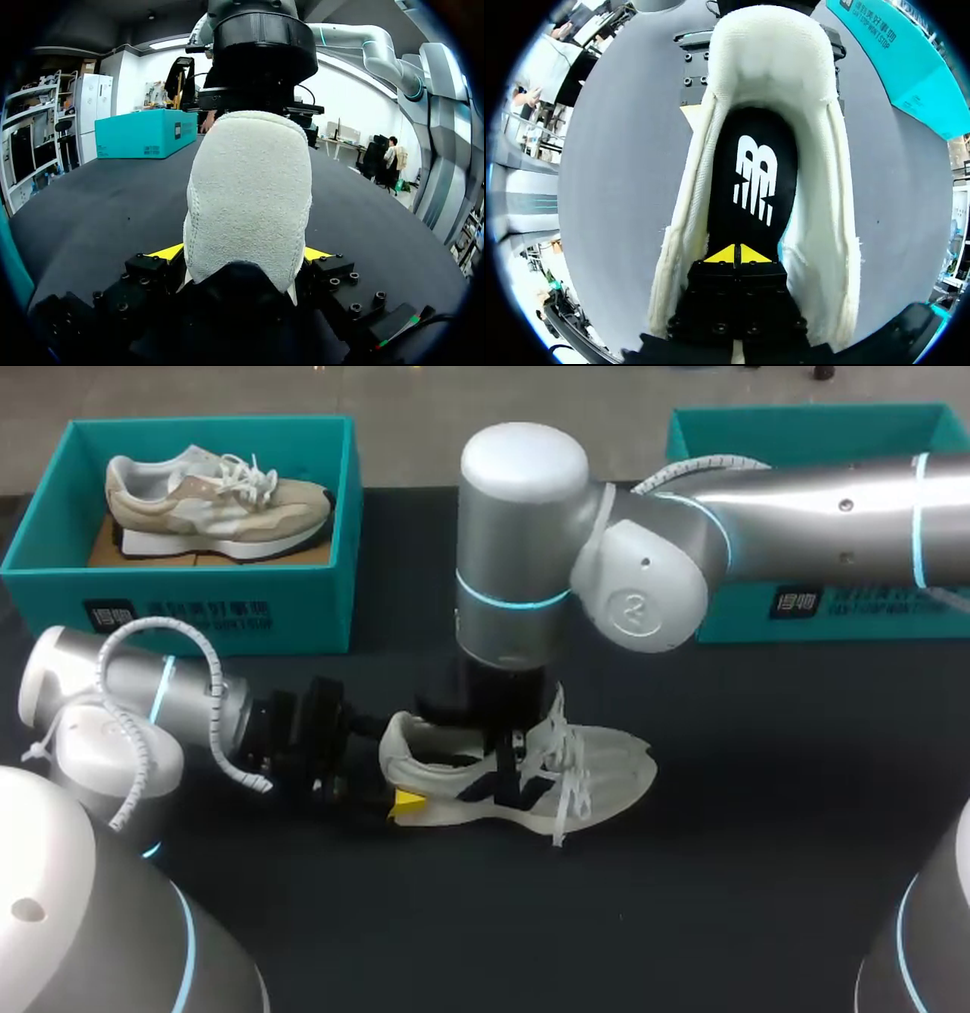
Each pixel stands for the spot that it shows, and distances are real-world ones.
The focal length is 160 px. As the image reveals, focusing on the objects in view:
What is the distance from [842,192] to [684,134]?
148mm

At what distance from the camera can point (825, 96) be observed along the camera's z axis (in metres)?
0.05

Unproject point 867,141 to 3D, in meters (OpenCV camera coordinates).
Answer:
(0.145, -0.051, 0.131)

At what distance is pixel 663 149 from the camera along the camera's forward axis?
6.01 inches

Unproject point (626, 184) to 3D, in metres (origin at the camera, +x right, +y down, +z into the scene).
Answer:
(-0.135, -0.003, 0.156)

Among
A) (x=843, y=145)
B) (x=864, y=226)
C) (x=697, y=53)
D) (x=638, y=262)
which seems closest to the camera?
(x=843, y=145)

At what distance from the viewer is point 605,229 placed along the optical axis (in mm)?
158

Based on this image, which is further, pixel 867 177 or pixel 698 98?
pixel 867 177

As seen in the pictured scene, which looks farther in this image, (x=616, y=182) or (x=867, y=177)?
(x=616, y=182)

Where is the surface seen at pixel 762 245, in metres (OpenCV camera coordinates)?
(0.017, 0.043, 0.109)

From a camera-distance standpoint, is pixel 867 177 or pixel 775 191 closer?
pixel 775 191

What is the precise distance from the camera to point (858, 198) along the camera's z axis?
0.427 feet

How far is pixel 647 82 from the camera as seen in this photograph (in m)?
0.16

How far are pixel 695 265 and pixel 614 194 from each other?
159 millimetres

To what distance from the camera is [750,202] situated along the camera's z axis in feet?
0.35

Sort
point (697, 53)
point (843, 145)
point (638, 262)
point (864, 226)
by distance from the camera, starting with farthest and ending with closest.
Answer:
point (638, 262) → point (864, 226) → point (697, 53) → point (843, 145)

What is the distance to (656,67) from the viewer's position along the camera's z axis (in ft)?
0.54

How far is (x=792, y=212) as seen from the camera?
109 mm

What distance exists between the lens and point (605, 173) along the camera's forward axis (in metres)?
0.16

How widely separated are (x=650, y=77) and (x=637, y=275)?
273mm

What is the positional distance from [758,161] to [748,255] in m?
0.06

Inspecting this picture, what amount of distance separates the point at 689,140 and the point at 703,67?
0.258 feet

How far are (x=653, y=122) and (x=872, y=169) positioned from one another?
0.26 metres
